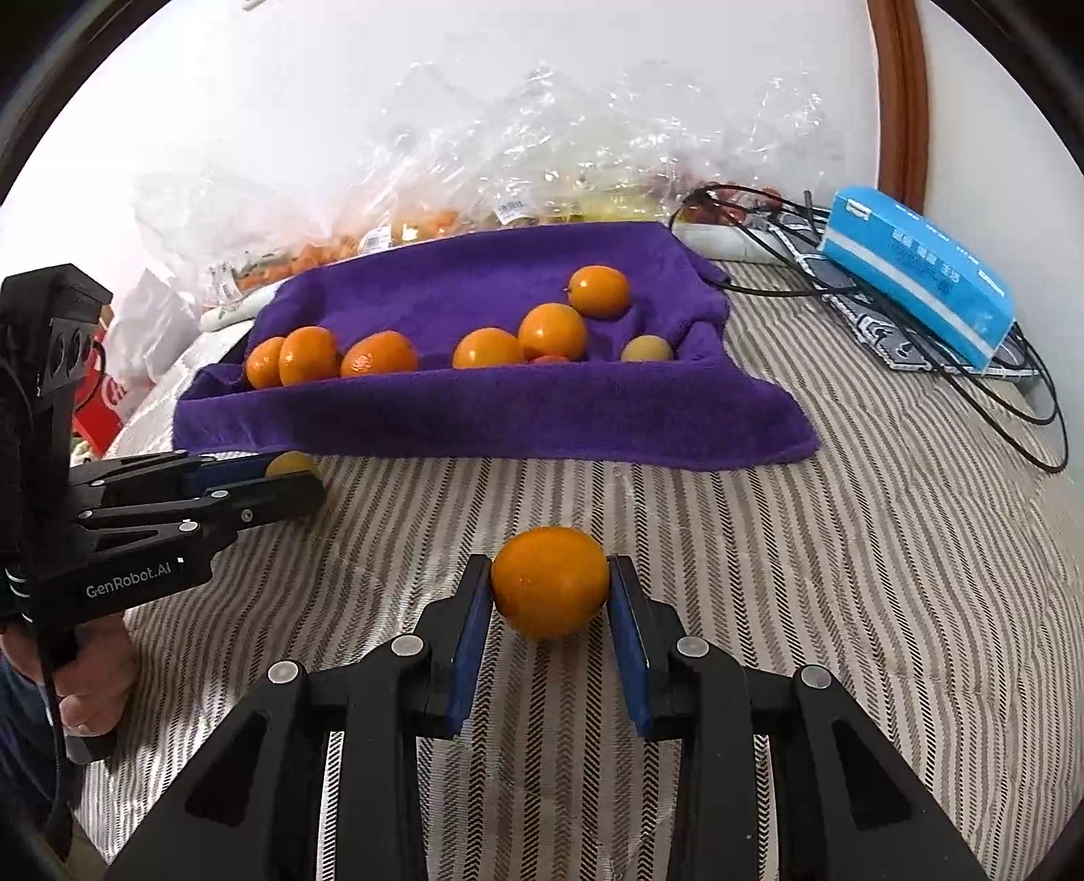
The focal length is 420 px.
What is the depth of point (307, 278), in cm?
32.0
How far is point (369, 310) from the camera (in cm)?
30.7
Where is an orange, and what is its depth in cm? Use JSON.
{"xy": [549, 583], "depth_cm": 10.4}
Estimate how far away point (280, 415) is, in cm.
18.6
